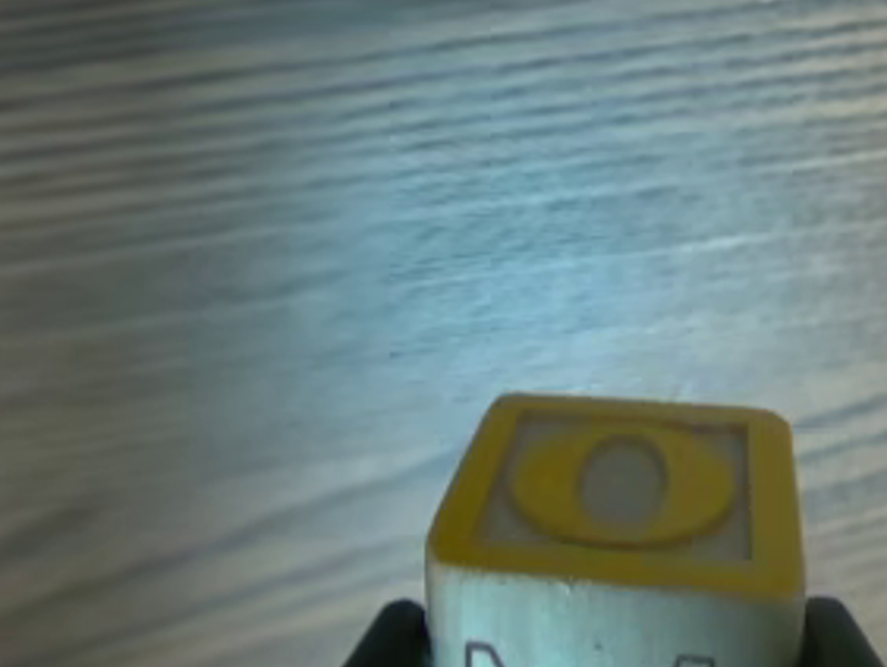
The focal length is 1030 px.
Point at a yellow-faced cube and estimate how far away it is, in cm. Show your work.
Position in the image: (614, 533)
Endpoints: (432, 629), (800, 629)
Span in pixels = 800 − 432 = 368 px
Actual span ≈ 2.9 cm
Depth = focal length × actual span / span in pixels = 1030 × 2.9 / 368 = 8.1 cm
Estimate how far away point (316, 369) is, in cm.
17.6
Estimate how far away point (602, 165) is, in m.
0.159
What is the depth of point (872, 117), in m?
0.161
